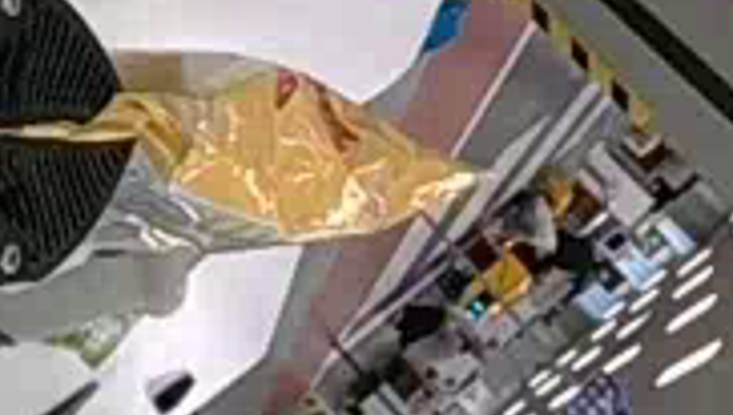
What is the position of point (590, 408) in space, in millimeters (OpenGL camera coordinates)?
(1347, -1202, -5334)

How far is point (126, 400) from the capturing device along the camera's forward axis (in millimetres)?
1339

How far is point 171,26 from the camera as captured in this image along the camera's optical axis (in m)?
0.515

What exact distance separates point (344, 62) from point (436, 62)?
3006 millimetres

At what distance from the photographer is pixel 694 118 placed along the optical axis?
2.616 metres

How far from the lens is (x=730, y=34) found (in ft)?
7.820

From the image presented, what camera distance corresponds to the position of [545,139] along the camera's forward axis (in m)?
7.822

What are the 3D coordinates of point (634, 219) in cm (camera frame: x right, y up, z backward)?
(302.7, -12.5, -982.8)

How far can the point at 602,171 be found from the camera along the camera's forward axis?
988.8 cm

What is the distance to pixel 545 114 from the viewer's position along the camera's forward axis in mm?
6745

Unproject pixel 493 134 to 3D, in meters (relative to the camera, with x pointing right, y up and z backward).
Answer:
(0.863, 0.499, -5.895)

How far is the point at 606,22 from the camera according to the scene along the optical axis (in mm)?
2671

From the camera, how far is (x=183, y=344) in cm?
133.9
